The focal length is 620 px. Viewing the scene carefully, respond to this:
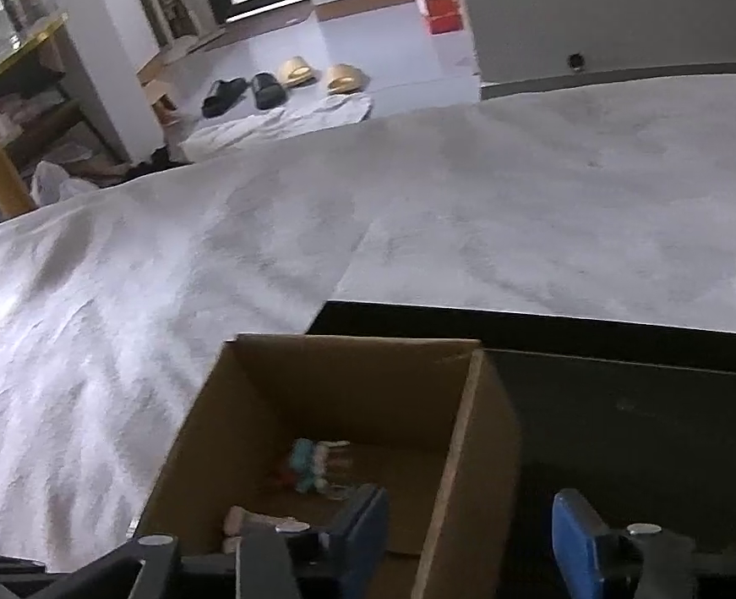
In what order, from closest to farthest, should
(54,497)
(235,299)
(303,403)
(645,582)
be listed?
(645,582) → (303,403) → (54,497) → (235,299)

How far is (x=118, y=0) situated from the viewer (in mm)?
2469

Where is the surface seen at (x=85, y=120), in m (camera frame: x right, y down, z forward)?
(-0.833, -0.521, 1.659)

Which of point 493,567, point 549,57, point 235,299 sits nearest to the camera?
point 493,567

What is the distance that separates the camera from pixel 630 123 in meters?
0.554

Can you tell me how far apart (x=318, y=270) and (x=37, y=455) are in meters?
0.295

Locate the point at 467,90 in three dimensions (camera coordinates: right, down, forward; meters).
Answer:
(0.267, -0.591, 1.700)

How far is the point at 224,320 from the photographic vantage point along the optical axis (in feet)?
1.729

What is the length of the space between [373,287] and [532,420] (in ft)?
0.640

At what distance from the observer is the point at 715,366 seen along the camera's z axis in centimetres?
32.8

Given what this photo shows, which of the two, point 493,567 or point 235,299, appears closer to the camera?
point 493,567

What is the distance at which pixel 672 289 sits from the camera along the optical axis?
395mm

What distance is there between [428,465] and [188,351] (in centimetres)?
25.4

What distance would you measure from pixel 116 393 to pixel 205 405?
8.68 inches

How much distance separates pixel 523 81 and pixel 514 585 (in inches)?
57.40

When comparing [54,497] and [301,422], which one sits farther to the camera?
[54,497]

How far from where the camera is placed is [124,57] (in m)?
1.784

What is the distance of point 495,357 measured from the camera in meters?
0.393

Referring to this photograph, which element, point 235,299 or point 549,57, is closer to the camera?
point 235,299

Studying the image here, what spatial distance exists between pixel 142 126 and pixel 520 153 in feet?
5.282

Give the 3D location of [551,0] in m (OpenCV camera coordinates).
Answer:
(0.417, -0.733, 1.362)

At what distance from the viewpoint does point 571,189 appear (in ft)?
1.667

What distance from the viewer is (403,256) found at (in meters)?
0.518
